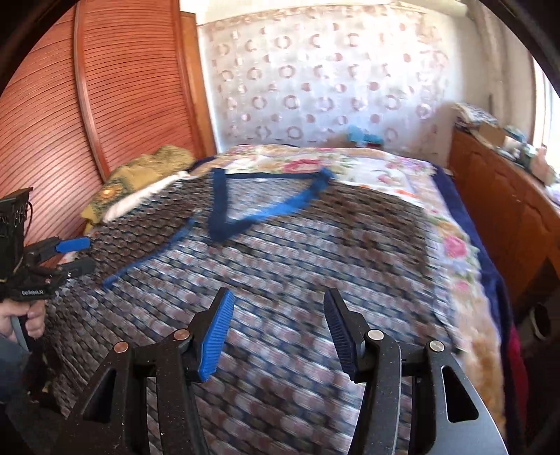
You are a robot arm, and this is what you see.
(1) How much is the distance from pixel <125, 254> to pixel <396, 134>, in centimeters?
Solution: 201.8cm
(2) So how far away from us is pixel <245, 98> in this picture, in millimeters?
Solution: 1773mm
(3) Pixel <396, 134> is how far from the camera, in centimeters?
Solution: 154.6cm
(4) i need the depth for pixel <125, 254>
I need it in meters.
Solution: 0.257m
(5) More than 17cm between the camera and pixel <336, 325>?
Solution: nope
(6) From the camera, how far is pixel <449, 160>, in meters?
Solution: 1.445m
